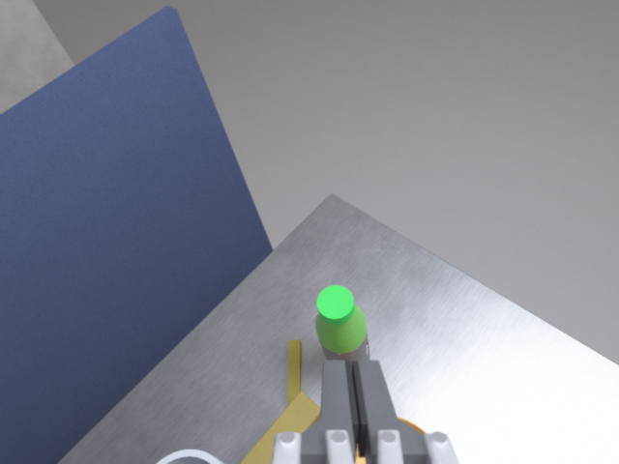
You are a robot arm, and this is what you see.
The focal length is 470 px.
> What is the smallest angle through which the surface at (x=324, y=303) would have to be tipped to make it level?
0 deg
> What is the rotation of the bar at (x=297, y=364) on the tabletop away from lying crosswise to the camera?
90 deg
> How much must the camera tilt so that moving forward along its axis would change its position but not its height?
55 deg
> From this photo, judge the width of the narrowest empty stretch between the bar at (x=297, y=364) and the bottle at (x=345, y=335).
3 cm
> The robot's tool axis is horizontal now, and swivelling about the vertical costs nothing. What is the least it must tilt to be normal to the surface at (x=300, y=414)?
90 deg
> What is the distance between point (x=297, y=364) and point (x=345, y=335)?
12 cm
